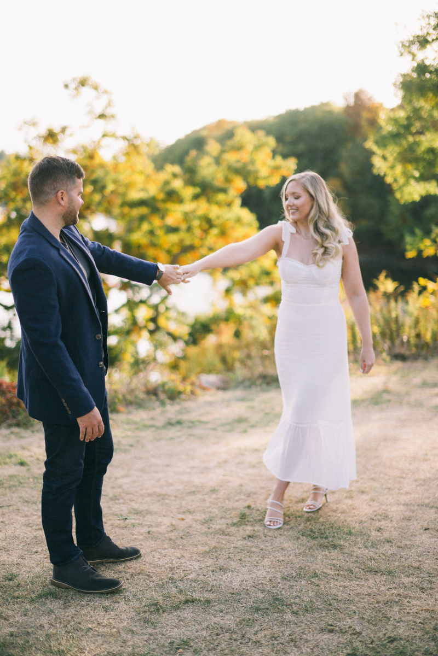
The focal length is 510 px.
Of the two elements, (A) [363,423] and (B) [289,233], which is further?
(A) [363,423]

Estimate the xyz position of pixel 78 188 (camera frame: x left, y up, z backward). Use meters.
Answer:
(0.66, 0.66, -2.40)

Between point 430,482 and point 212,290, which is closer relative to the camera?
point 430,482

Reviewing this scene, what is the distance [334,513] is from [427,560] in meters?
0.74

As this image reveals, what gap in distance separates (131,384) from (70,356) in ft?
13.8

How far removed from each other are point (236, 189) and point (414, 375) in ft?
16.9

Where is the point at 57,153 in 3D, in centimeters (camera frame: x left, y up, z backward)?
(261, 283, -823)

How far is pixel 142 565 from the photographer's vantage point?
2.72 meters

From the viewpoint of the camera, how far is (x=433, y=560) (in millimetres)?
2613

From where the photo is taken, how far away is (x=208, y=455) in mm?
4559

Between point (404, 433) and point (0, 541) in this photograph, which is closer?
point (0, 541)

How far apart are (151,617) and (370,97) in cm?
3413

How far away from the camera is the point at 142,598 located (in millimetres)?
2400

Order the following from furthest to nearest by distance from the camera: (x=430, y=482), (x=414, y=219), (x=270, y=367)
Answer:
(x=414, y=219) → (x=270, y=367) → (x=430, y=482)

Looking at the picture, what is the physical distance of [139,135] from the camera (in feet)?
28.5

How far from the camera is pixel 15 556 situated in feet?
9.25

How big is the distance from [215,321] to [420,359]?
12.2 ft

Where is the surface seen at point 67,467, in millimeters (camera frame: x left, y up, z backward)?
(710, -656, -2385)

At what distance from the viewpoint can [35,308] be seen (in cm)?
217

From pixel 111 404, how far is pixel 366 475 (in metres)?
3.34

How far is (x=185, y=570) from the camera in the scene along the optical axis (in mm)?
2650

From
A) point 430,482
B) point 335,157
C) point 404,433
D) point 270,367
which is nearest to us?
point 430,482

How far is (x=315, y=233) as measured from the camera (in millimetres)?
3148
